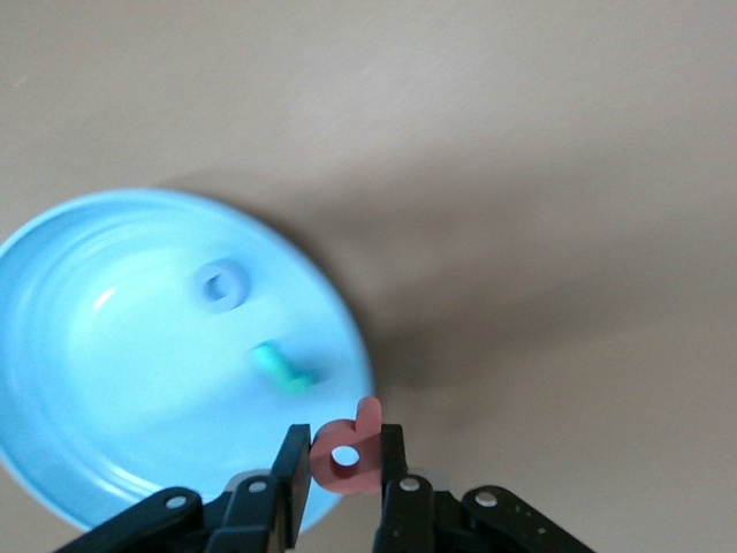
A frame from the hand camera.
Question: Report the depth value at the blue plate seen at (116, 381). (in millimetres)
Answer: About 238 millimetres

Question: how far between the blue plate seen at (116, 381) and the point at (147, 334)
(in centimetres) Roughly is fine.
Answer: About 3 centimetres

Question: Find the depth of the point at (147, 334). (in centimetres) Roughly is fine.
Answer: About 23 centimetres

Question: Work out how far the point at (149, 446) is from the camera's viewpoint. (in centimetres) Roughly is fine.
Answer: About 25 centimetres

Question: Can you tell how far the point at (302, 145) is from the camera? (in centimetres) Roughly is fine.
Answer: About 20 centimetres

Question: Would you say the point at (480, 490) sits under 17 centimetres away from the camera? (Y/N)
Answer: Y

